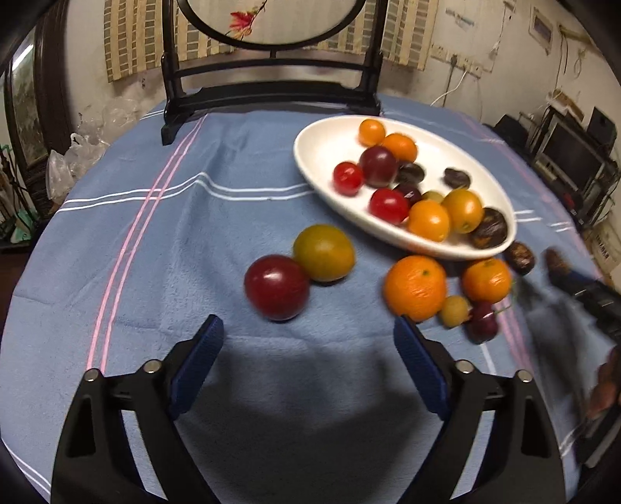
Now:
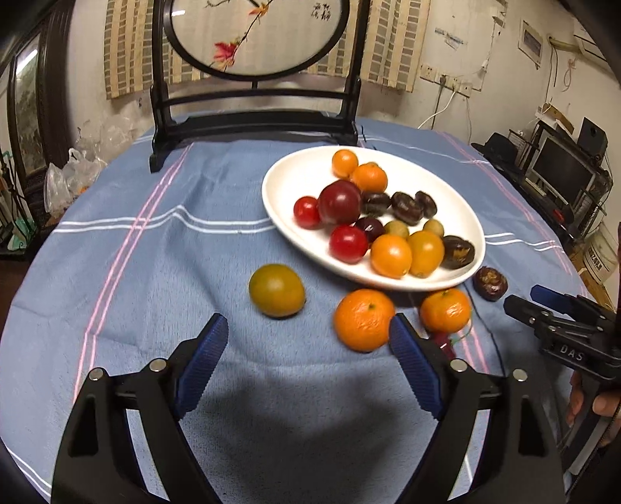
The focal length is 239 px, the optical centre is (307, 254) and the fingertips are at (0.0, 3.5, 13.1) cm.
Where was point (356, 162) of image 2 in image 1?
[383, 132]
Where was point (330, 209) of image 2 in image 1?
[371, 172]
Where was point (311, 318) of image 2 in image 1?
[358, 288]
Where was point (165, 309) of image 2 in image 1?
[188, 283]
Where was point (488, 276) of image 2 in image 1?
[518, 250]
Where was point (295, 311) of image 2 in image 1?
[344, 276]
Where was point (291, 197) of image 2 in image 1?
[326, 163]
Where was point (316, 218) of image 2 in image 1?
[355, 183]
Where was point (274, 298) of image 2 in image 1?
[323, 260]
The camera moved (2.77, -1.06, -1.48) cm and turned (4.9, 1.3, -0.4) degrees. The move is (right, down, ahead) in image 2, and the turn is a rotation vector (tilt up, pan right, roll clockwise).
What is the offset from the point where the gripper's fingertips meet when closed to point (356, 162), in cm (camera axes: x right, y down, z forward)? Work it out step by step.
Match in image 1: (383, 132)
Lens distortion: too large to triangulate
Depth: about 29.2 cm
Right of the camera: about 6.3 cm
Down from the camera: about -12.0 cm
From the fingertips = (right, down, depth) - fingertips = (6.3, -12.0, 29.2) - (0.0, 3.5, 13.1) = (6.3, -15.5, 16.1) cm
Between the fingers? no
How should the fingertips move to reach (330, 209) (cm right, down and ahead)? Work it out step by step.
Match in image 1: (371, 172)
Lens distortion: too large to triangulate
Depth: about 19.3 cm
Right of the camera = (x - centre x) * depth / focal length = (330 - 307) * 19.3 / 239 = 1.9 cm
Down from the camera = (y - centre y) * depth / focal length = (209 - 254) * 19.3 / 239 = -3.6 cm
From the fingertips = (right, down, depth) - fingertips = (1.9, -3.6, 19.3) - (0.0, 3.5, 13.1) = (1.9, -7.1, 6.2) cm
Between the fingers? no
